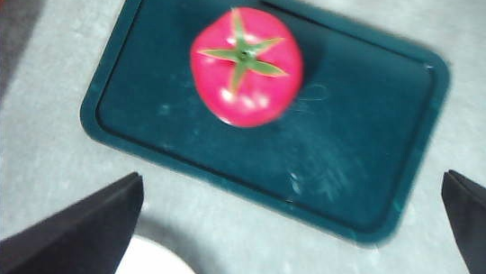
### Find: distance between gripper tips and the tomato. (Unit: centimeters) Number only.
14.8

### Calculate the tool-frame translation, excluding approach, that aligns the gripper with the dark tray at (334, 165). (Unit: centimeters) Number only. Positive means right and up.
(3.2, -10.0)

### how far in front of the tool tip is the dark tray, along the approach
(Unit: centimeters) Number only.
17.0

